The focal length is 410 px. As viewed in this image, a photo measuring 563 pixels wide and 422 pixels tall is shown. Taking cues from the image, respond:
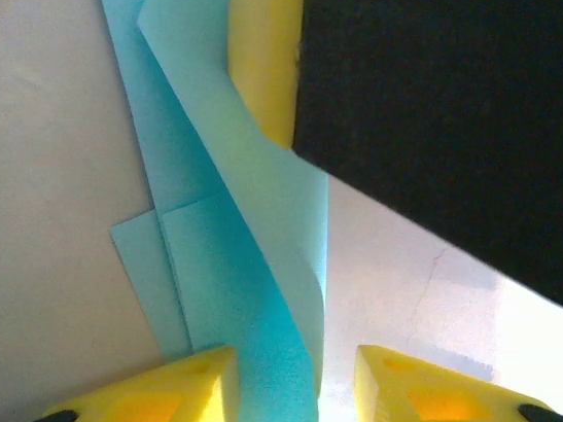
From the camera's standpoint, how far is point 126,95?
0.076m

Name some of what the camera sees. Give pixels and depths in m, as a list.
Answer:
- paper [216, 268]: 0.092 m

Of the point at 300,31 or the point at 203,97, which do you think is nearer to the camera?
the point at 300,31

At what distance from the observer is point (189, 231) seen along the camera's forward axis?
0.285 feet

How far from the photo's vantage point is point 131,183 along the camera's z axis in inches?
3.07

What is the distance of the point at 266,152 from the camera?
0.082 metres

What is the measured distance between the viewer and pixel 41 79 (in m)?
0.066

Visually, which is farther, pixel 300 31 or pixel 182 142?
pixel 182 142

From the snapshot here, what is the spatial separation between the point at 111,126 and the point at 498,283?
23.8 centimetres

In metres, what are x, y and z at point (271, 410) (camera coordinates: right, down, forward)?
(-0.003, 0.050, 0.102)

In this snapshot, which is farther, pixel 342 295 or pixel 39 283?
pixel 342 295

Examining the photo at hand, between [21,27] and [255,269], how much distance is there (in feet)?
0.210

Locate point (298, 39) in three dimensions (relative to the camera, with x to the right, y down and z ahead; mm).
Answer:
(2, -20, 47)

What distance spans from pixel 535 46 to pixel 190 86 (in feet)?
0.198

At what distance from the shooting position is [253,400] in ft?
0.327

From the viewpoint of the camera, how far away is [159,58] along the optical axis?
0.077m

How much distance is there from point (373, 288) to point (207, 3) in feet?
0.340

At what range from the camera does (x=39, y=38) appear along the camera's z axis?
65 millimetres
